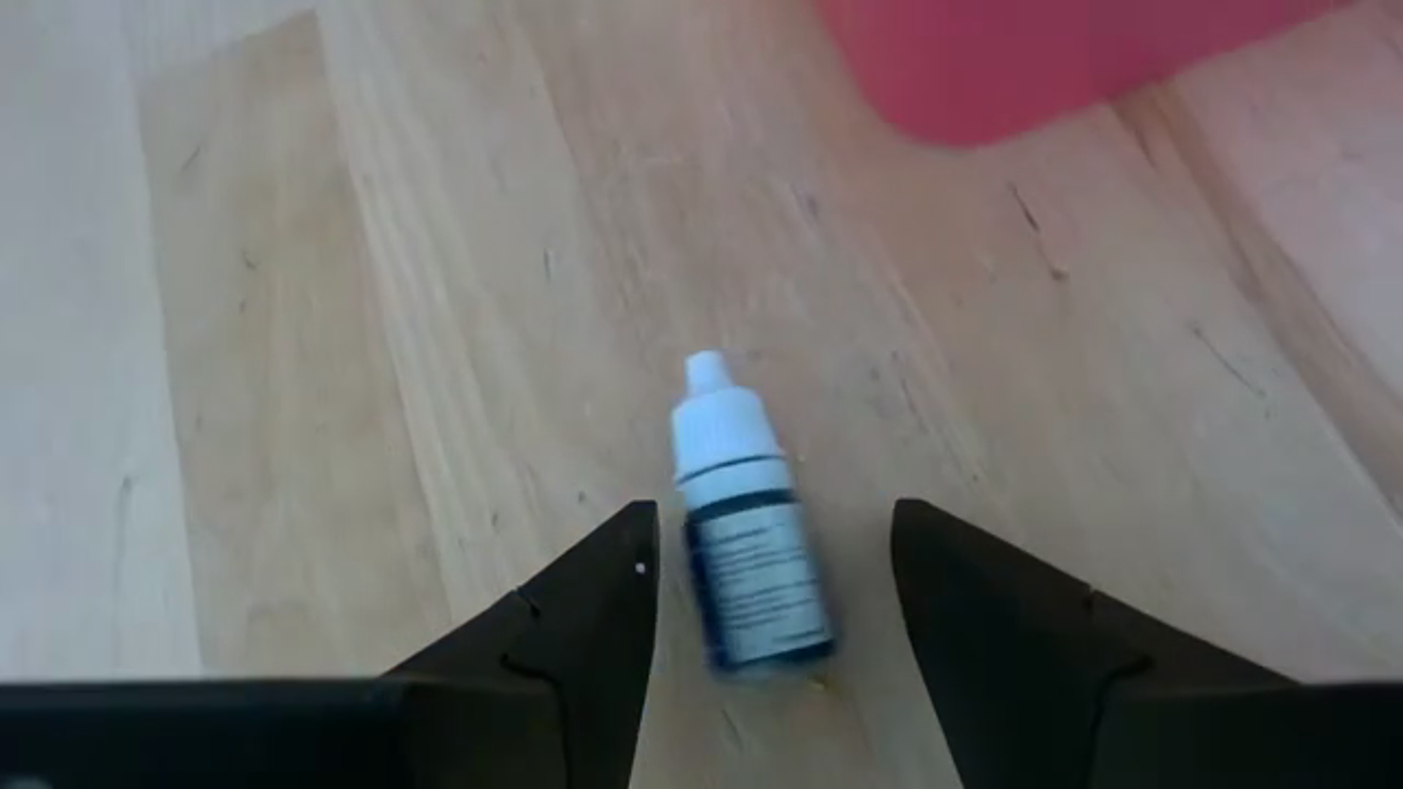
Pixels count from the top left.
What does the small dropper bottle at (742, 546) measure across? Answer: 0.015 meters
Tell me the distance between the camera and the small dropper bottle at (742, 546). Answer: 0.090 meters
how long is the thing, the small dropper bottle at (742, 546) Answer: 0.043 meters
